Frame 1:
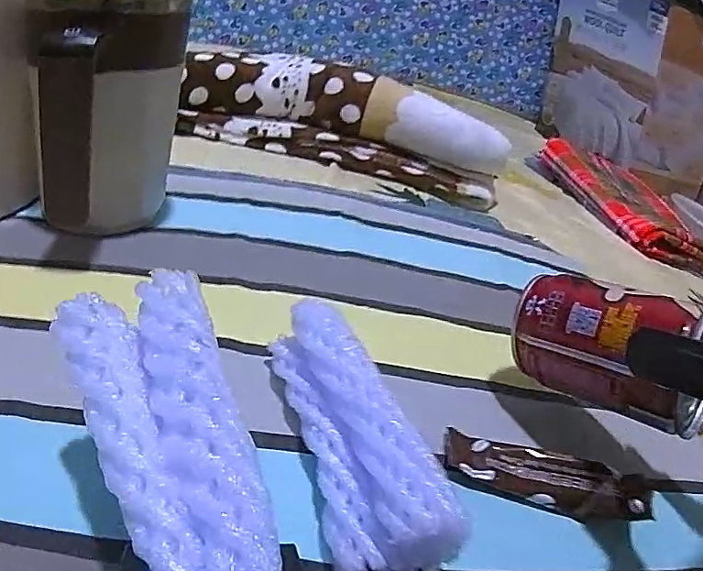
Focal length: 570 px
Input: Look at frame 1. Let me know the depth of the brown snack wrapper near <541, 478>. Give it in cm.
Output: ~20.2 cm.
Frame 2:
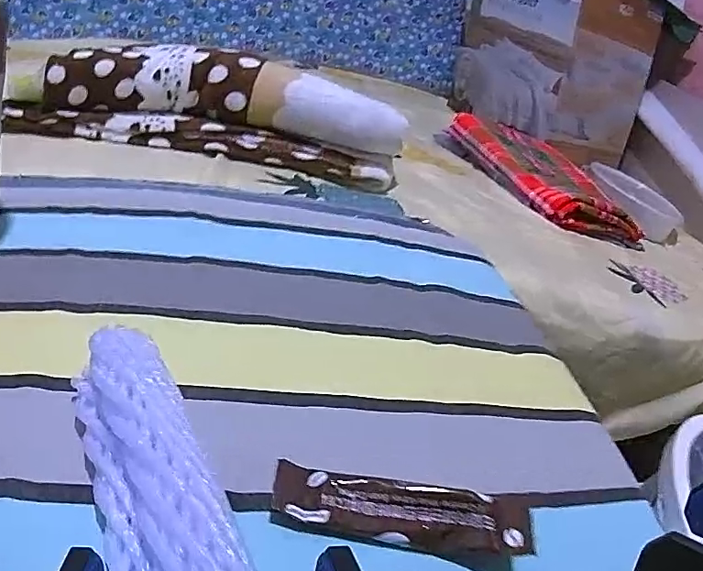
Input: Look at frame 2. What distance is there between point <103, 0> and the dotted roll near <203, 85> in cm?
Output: ~72.6 cm.
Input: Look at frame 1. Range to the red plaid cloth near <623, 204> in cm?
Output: ~88.3 cm.
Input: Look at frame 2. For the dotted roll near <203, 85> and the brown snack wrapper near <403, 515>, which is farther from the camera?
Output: The dotted roll.
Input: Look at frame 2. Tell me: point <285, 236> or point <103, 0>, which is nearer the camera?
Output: Point <285, 236>.
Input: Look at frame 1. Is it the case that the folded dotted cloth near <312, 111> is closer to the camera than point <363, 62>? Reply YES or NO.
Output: YES.
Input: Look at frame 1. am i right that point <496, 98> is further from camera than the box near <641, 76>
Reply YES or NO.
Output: YES.
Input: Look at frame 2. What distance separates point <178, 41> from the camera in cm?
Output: ~121.7 cm.
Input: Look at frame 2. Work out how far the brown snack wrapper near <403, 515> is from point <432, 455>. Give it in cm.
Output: ~4.5 cm.
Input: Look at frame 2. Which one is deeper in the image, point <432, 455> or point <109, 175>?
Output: Point <109, 175>.
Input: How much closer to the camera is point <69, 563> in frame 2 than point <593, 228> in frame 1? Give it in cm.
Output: 74.1 cm.
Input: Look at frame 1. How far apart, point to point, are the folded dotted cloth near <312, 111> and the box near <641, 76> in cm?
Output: ~83.1 cm.
